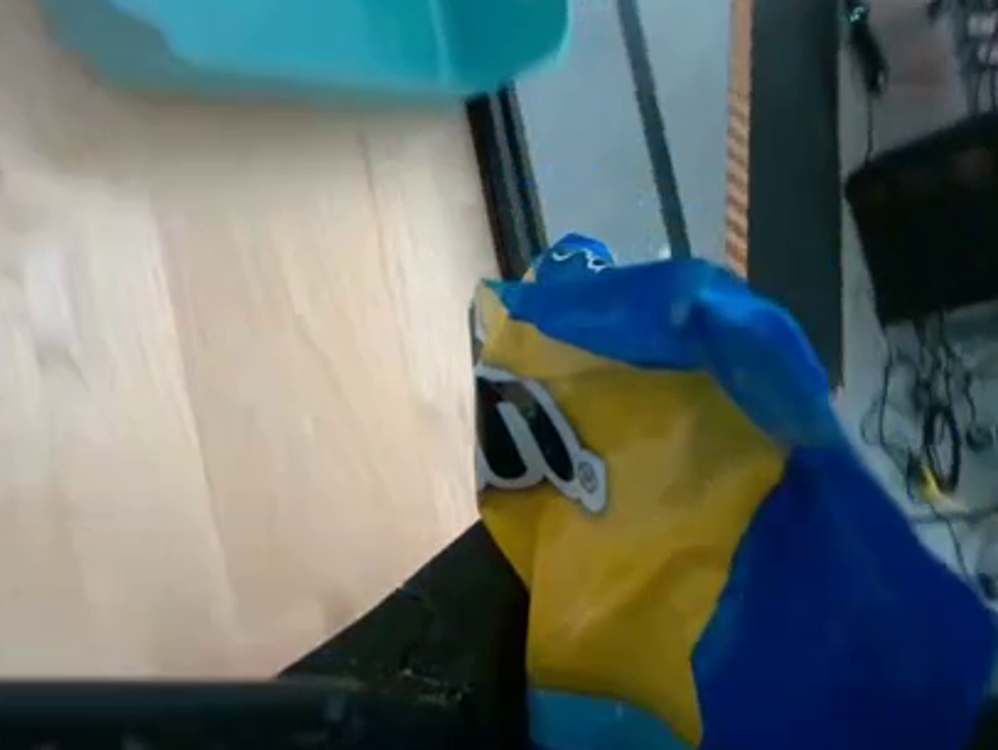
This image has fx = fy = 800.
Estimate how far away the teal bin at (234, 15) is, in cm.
30.0
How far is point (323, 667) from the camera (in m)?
0.061
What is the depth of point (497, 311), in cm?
7.9
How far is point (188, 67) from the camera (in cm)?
28.1
